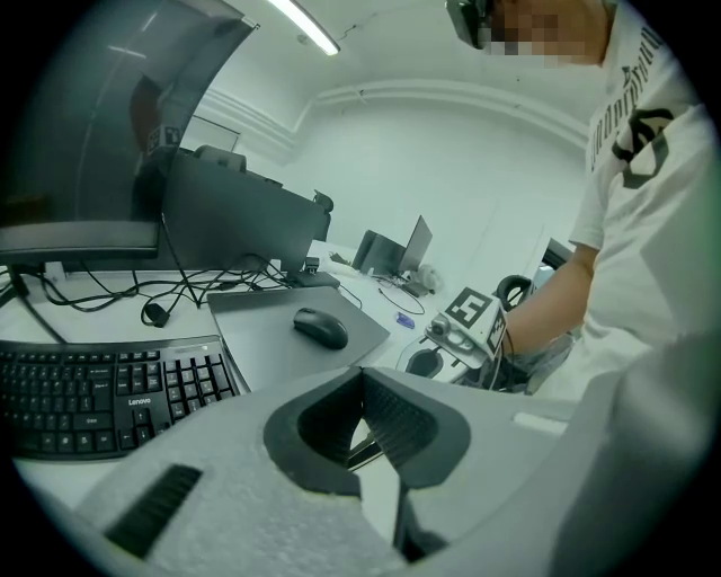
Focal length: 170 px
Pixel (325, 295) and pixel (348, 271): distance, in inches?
15.2
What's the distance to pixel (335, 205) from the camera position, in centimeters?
230.8
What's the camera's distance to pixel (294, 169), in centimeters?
274.5
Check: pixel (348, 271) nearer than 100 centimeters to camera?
Yep.
